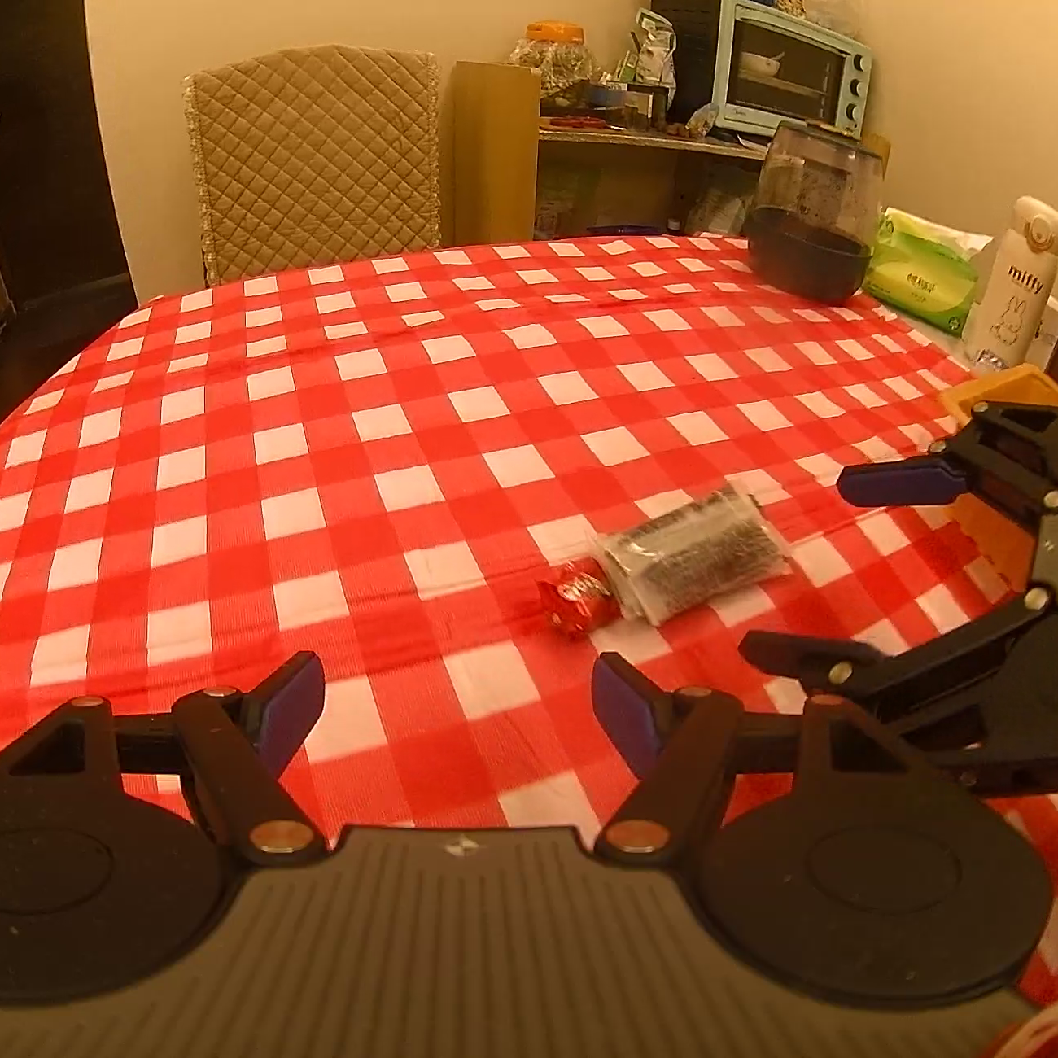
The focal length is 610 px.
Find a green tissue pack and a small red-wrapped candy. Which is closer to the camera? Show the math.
Green tissue pack: pixel (921, 266), depth ≈ 45.4 cm
Small red-wrapped candy: pixel (578, 601), depth ≈ 20.8 cm
Depths: 20.8 < 45.4
Closer to the camera: small red-wrapped candy
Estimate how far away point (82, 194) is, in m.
2.03
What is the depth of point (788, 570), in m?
0.23
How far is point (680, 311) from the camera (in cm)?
41.1
